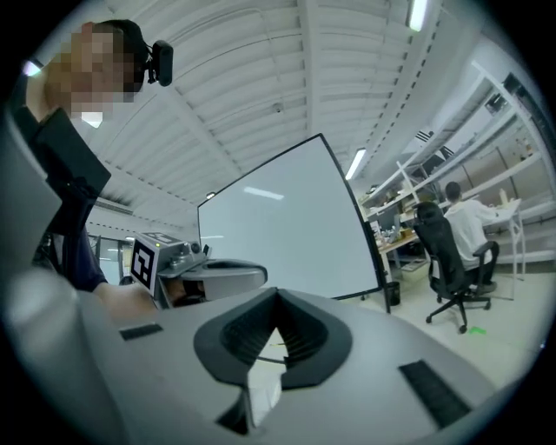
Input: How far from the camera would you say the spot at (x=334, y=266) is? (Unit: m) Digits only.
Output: 0.58
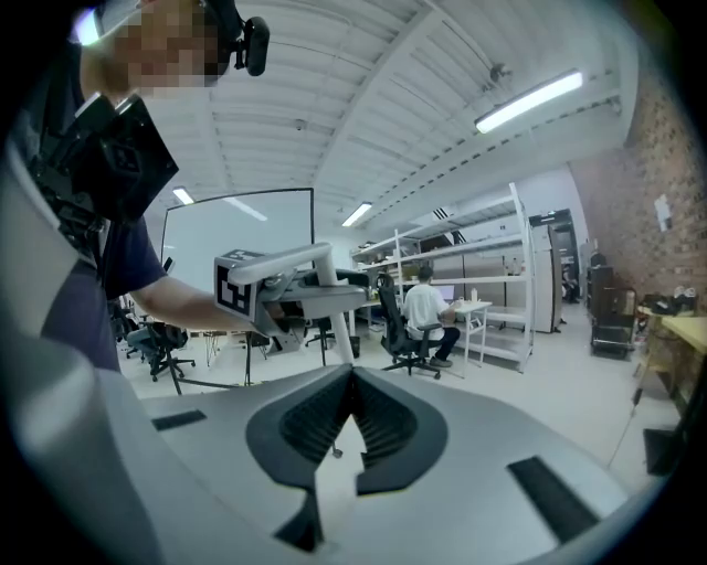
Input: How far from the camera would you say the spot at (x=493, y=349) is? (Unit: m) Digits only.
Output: 1.52
